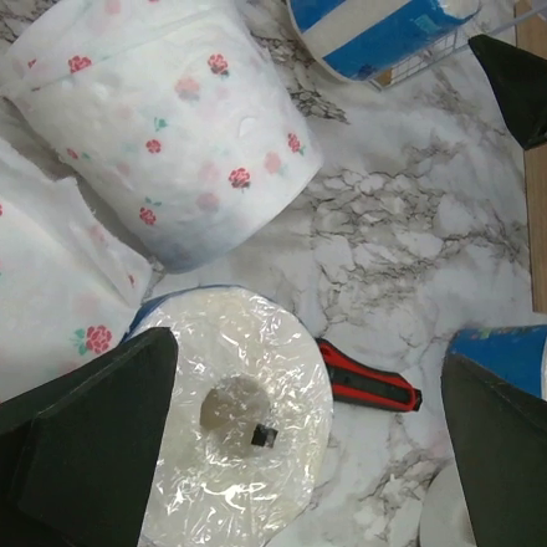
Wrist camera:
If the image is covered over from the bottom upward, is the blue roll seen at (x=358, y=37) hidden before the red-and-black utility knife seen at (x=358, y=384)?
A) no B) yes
A
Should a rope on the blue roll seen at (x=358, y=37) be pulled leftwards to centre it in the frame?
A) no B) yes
B
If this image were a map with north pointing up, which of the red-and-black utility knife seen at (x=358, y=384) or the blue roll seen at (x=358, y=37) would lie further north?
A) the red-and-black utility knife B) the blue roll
B
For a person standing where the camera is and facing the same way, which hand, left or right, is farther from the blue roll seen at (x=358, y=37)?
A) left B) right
A
